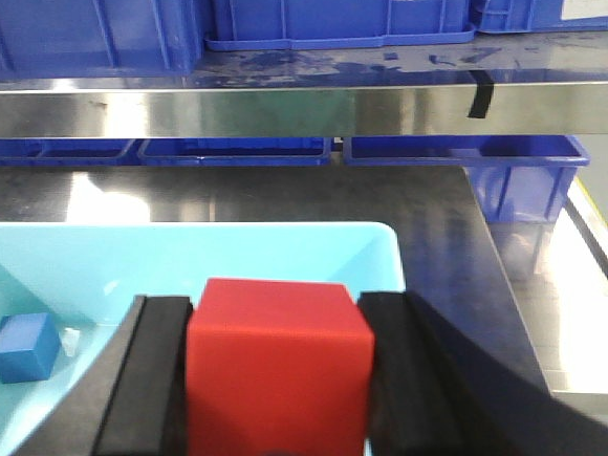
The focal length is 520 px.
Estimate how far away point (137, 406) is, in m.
0.079
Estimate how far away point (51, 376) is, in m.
0.388
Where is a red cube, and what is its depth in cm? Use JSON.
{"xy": [278, 356], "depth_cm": 9.3}
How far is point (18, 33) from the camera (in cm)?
61.9
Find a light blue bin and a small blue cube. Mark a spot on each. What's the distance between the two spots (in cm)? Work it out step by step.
Light blue bin: pixel (378, 246), depth: about 36.2 cm
Small blue cube: pixel (24, 347), depth: about 36.7 cm
Offset across the image: about 25.9 cm
Depth offset = 36.7 - 36.2 = 0.5 cm
Distance = sqrt(offset across the image^2 + depth offset^2) = sqrt(25.9^2 + 0.5^2) = 25.9 cm
